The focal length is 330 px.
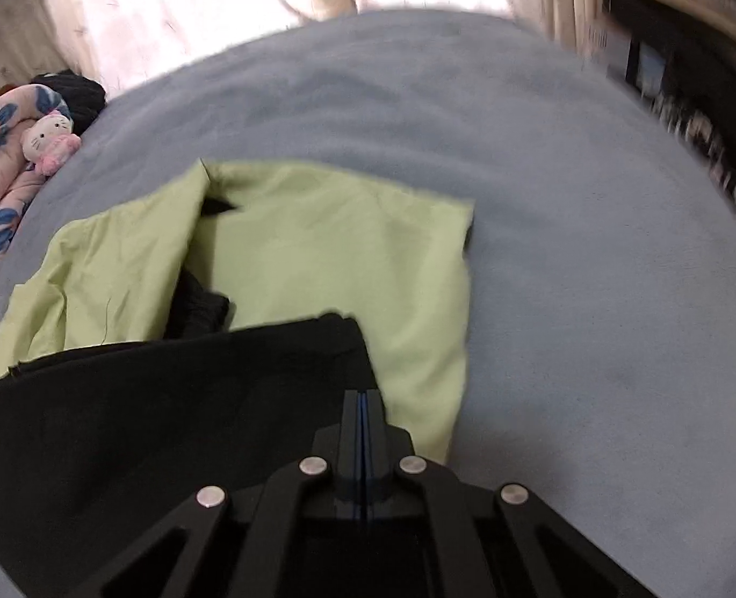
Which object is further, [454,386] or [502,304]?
[502,304]

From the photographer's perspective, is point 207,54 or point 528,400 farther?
point 207,54

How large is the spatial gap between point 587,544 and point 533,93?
431mm

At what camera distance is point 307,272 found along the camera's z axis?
199 mm

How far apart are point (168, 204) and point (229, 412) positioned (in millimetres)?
181

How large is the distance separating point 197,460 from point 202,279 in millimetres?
130

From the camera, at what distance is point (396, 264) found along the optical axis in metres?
0.190

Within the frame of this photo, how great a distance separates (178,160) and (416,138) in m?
0.299

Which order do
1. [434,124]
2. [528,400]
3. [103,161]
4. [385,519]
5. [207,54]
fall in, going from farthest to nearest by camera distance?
[207,54], [103,161], [434,124], [528,400], [385,519]

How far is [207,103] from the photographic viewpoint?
43.6cm

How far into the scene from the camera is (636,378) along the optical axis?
0.137 metres

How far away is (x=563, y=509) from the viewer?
0.366 feet

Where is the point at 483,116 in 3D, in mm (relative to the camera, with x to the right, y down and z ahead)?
(119, -187, 285)

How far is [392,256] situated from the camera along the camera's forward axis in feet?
0.636

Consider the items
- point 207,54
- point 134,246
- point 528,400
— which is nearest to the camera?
point 528,400

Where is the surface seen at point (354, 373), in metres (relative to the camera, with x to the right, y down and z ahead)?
(-0.007, 0.036, 0.158)

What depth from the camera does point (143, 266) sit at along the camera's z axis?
0.199 m

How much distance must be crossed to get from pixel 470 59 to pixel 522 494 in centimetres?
52.5

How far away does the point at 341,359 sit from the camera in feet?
0.534

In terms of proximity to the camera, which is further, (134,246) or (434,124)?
(434,124)

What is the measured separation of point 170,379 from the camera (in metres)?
0.146

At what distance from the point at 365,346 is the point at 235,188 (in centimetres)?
18.7

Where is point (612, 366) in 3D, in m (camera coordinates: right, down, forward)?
(0.138, 0.036, 0.144)
